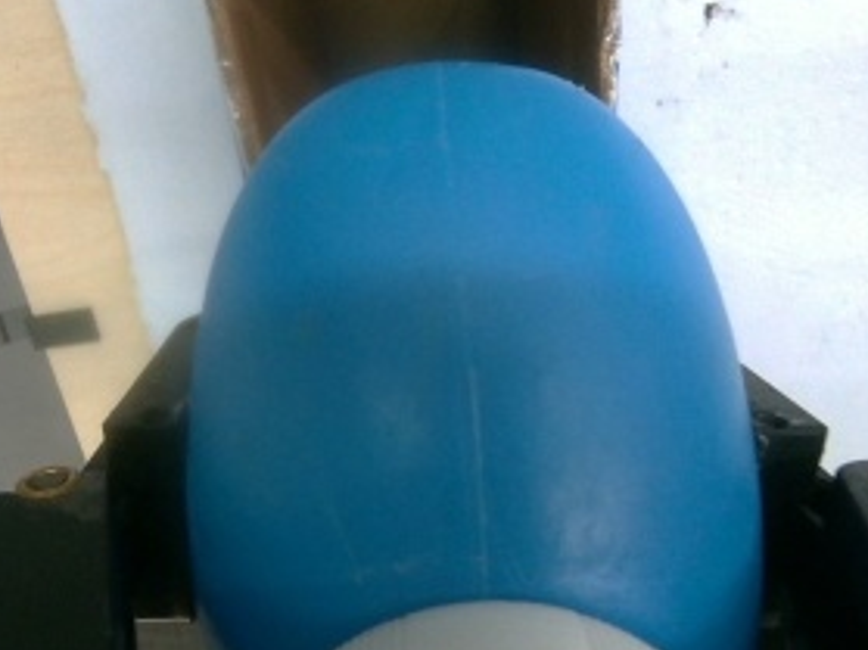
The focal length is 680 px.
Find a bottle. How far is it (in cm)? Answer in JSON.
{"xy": [465, 346], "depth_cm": 6.6}
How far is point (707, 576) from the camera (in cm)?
6.4
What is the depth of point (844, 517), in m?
0.07
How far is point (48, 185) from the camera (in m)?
0.38
